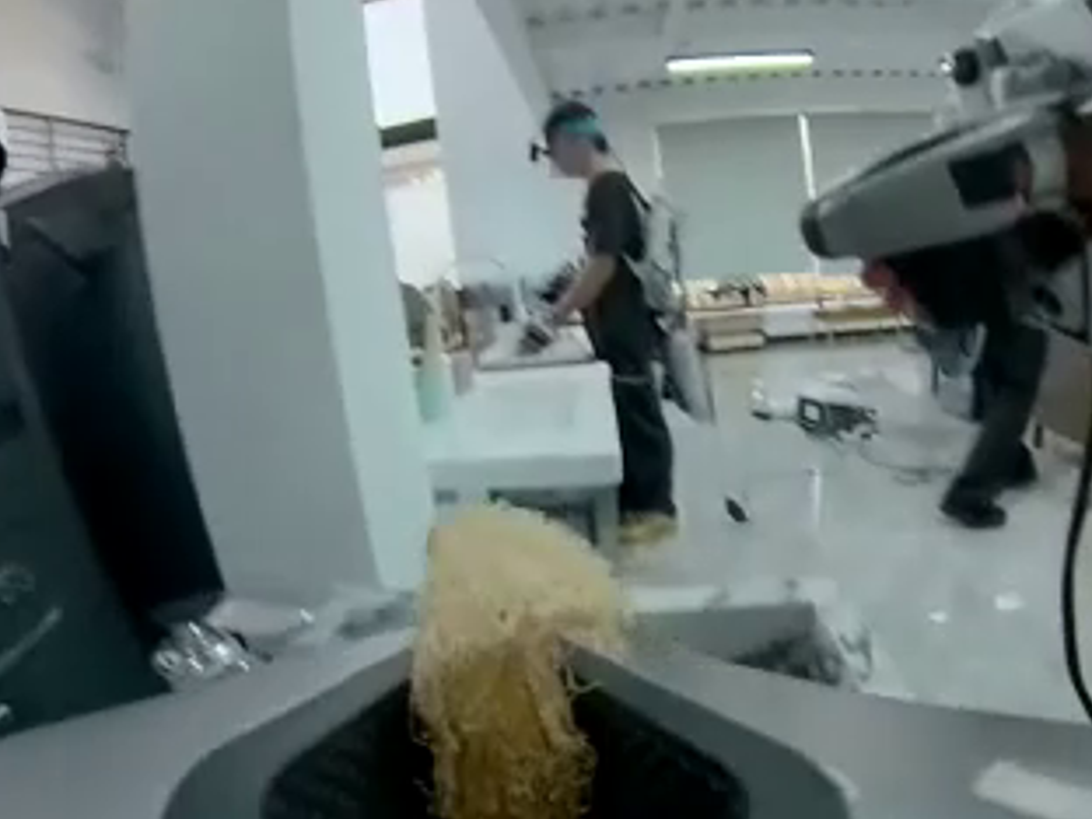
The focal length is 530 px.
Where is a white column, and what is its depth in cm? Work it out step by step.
Location: (516, 218)
Endpoints: (439, 126), (540, 110)
Span in the image = √((540 − 439)² + (126 − 110)²) = 102 px
Physical span ≈ 95.7 cm
Depth = focal length × physical span / span in the image = 530 × 95.7 / 102 = 497.3 cm
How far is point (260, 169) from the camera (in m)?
0.498
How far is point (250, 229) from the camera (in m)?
0.516
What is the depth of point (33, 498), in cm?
45.7
